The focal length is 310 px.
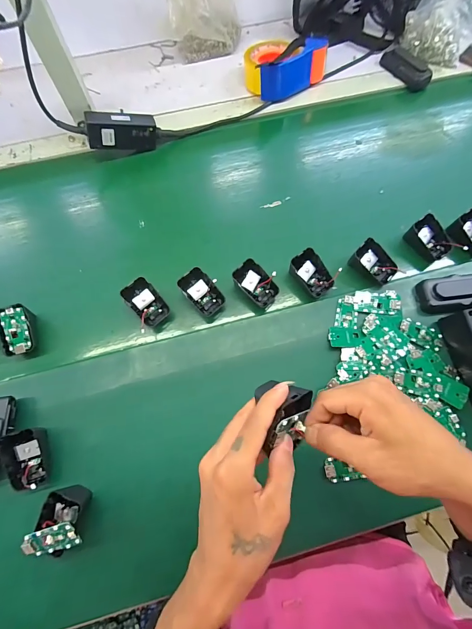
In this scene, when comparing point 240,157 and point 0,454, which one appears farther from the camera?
point 240,157

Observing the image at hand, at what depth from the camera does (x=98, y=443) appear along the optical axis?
404mm

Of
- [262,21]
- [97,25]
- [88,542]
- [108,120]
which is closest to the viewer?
[88,542]

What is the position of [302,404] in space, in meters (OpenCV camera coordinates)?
(0.059, 0.080, 0.275)

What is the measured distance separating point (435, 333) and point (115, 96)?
2.443 ft

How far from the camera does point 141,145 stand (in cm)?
56.5

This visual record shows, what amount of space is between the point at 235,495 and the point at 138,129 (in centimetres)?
58.4

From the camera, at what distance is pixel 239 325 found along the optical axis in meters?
0.45

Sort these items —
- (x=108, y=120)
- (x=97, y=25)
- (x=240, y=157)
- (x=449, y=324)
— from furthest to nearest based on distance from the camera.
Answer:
(x=97, y=25) > (x=240, y=157) > (x=108, y=120) > (x=449, y=324)

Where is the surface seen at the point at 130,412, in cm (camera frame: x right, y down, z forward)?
(-14.2, 13.1, 41.6)

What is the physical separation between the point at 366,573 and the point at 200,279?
0.42 metres

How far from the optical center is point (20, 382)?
1.427ft

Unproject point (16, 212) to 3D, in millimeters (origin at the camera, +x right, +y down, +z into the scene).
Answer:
(-379, -177, 536)

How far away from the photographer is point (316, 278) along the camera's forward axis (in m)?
0.47

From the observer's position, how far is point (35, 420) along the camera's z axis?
412 mm

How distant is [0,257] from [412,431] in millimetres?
618

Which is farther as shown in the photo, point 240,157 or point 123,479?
point 240,157

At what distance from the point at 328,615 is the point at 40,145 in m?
0.83

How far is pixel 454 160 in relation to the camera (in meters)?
0.61

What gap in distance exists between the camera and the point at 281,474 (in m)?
0.24

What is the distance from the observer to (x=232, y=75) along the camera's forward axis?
65.2 cm

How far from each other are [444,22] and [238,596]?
0.97m

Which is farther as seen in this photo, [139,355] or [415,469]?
[139,355]
